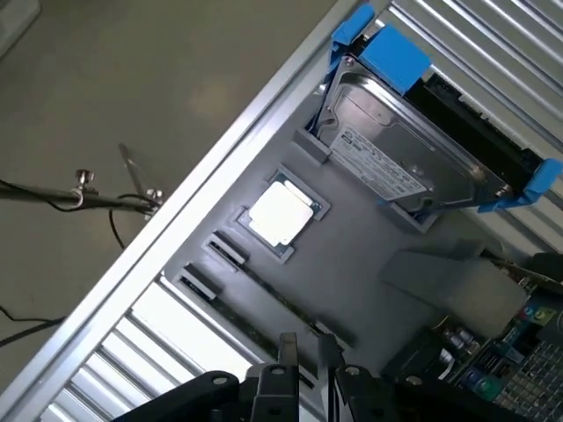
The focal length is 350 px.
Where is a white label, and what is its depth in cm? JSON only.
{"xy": [354, 151], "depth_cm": 23.1}
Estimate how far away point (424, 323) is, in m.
0.293
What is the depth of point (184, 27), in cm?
120.9
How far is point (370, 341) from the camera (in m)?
0.292
